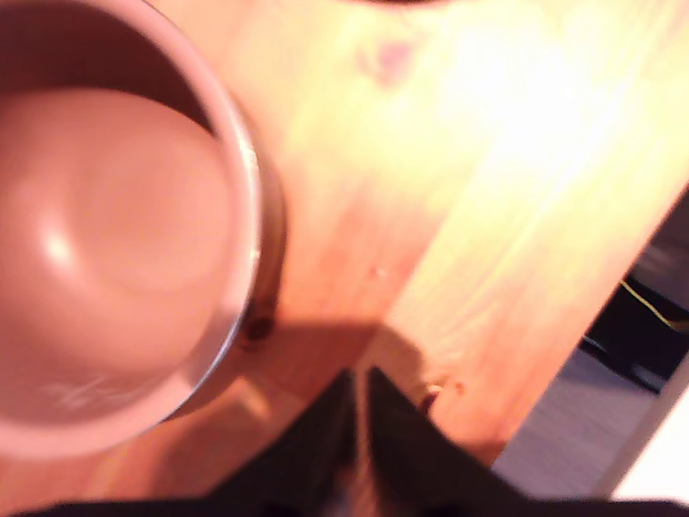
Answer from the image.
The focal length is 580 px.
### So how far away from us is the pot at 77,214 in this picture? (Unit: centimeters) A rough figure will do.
27 centimeters.

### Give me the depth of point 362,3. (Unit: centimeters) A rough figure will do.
26 centimeters.

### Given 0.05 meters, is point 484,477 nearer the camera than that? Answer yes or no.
No.

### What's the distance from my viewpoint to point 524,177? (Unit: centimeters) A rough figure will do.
26 centimeters.

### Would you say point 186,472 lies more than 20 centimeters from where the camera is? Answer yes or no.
Yes.

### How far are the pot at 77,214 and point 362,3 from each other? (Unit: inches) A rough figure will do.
6 inches.

